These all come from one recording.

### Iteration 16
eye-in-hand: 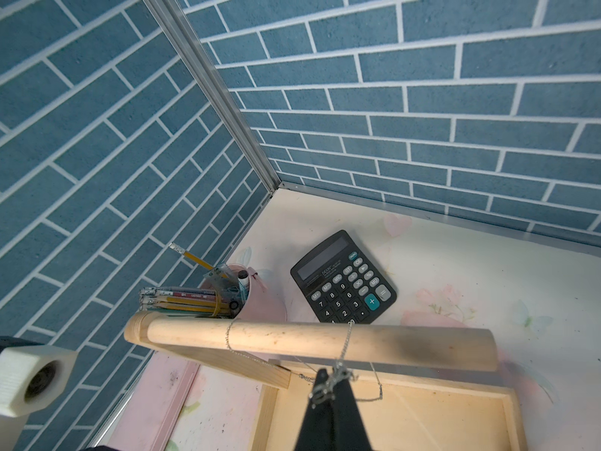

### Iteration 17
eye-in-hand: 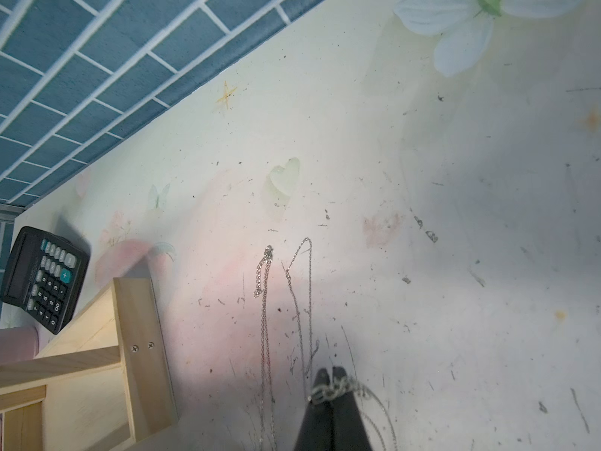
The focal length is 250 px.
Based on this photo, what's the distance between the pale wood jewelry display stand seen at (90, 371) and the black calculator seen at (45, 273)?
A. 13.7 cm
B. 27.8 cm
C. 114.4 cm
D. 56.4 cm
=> B.
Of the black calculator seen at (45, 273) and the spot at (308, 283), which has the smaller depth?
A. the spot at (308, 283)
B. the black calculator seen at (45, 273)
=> A.
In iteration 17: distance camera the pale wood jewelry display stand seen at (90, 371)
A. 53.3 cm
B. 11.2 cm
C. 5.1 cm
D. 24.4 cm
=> D.
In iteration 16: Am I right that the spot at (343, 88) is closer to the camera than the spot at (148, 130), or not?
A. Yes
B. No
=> A.
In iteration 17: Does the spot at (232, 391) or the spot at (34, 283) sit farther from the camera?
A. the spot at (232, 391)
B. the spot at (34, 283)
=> B.
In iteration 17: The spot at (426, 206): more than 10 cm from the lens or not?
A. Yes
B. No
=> A.
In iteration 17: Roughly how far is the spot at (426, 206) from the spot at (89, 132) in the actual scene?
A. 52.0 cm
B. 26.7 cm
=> A.
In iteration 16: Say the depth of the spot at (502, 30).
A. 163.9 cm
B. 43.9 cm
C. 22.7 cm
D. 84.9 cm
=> C.
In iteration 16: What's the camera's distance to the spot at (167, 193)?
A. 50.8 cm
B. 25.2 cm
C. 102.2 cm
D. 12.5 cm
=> A.
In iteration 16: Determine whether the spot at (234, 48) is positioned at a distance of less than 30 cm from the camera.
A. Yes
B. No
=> B.
